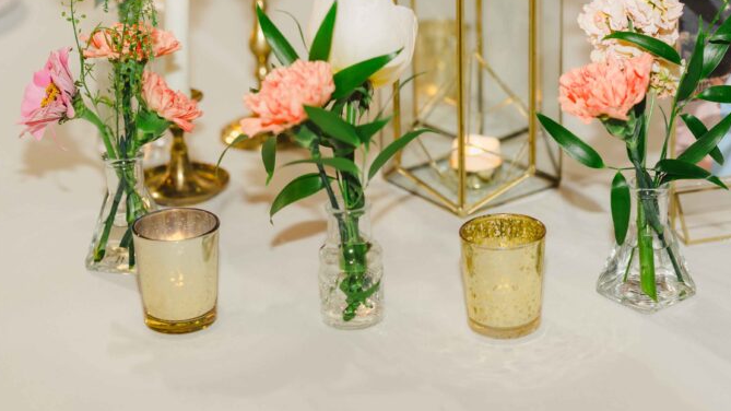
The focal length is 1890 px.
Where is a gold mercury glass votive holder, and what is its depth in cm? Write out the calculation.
Position in the image: (177, 268)
Opposite edges: (175, 208), (179, 332)
Size in the image = sqrt((179 - 175)**2 + (332 - 208)**2) = 124 px
Physical size ~ 6.8 cm
Distance = focal length * physical size / size in the image = 1890 * 6.8 / 124 = 103.6 cm
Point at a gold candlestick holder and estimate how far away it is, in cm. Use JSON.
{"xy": [257, 38], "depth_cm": 128.2}
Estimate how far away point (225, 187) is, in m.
1.219
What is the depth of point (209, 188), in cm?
120.6
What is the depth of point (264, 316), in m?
1.068
